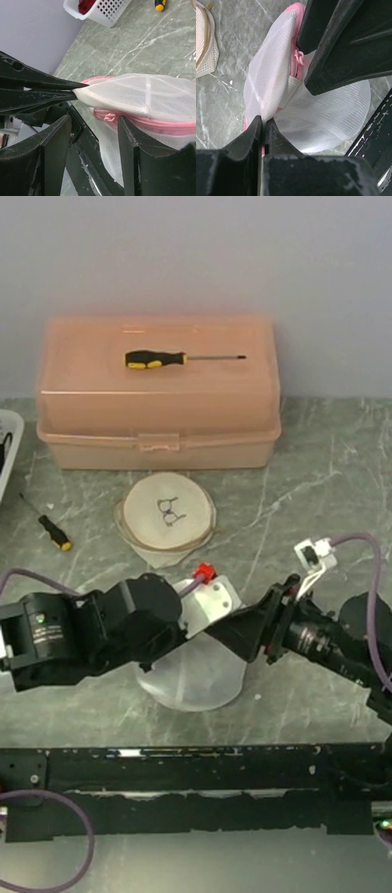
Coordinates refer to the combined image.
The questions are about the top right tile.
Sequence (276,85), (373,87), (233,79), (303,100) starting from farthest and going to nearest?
(233,79)
(373,87)
(303,100)
(276,85)

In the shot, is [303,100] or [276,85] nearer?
[276,85]

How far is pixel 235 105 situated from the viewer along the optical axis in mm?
349

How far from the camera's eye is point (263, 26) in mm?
331

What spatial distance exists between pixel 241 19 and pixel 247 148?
32.5 centimetres

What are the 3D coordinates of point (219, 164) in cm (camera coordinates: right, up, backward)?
(-1.5, -1.3, -3.3)

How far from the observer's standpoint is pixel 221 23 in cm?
34.6

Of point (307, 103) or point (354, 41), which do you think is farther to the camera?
point (307, 103)

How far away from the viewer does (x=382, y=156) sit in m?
0.305

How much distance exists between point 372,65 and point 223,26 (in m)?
0.339

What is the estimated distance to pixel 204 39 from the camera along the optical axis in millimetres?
316

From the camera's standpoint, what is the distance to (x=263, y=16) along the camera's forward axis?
0.331 meters

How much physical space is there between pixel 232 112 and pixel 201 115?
78 millimetres

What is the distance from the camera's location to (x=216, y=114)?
35.7cm

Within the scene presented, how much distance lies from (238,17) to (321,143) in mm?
288

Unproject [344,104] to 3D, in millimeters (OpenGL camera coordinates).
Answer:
(49, -7, -183)

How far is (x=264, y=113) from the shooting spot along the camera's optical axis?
12.6 cm
